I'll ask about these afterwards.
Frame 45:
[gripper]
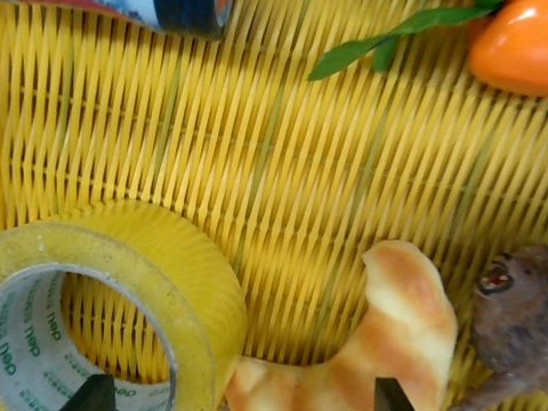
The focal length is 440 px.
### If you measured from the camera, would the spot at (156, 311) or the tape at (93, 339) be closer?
the spot at (156, 311)

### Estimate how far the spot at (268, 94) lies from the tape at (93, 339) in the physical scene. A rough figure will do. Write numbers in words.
fifteen centimetres

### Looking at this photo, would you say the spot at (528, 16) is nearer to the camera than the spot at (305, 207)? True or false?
true

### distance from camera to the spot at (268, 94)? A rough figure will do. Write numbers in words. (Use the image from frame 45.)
nineteen centimetres

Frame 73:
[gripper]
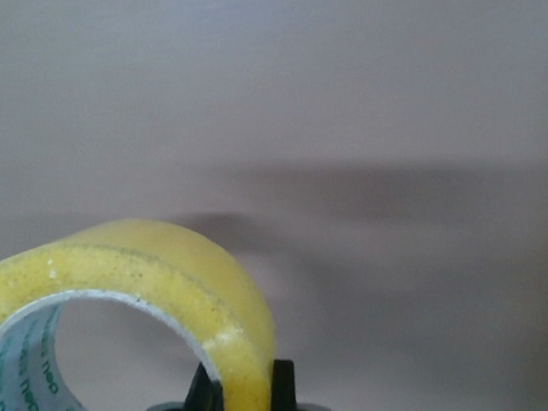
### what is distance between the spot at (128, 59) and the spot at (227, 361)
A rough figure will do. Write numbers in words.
seventeen centimetres

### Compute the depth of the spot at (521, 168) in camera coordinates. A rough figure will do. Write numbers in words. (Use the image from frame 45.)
eighteen centimetres

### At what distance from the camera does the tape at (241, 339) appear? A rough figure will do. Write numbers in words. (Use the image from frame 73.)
thirteen centimetres

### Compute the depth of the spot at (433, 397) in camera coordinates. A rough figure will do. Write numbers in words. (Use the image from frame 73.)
twenty-eight centimetres

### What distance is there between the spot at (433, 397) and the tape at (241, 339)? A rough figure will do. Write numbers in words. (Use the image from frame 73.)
twenty-one centimetres

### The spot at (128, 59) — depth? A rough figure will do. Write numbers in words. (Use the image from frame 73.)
twenty-three centimetres

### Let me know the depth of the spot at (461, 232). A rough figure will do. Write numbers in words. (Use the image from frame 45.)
nineteen centimetres

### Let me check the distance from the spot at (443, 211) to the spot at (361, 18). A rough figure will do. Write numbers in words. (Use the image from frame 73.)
eleven centimetres

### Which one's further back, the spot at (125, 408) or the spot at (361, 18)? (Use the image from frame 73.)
the spot at (125, 408)

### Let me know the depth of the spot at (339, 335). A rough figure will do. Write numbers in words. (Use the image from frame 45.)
twenty-one centimetres

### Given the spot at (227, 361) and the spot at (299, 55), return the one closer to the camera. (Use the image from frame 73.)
the spot at (227, 361)

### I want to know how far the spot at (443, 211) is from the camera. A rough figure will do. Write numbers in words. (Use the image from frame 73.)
twenty-five centimetres

